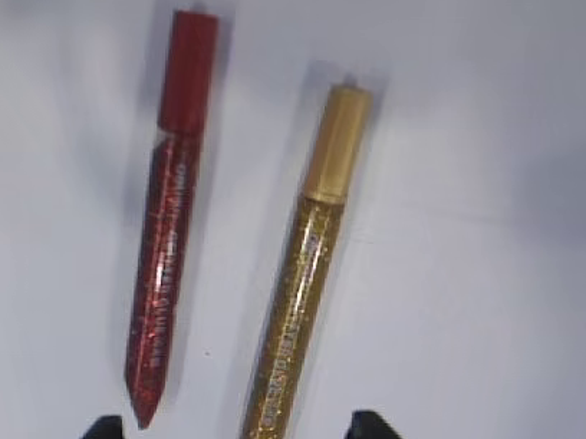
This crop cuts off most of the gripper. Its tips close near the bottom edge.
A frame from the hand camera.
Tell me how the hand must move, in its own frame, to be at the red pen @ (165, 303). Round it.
Using the gripper's own axes, the move from the fingertips to the red pen @ (165, 303) is 0.02 meters left, 0.02 meters down and 0.10 meters forward.
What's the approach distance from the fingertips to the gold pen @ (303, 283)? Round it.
The axial distance from the jaws to the gold pen @ (303, 283) is 0.09 meters.
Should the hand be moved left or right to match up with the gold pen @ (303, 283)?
For alignment with the gold pen @ (303, 283), the direction of travel is right.
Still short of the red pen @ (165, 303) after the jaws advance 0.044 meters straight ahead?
Yes.
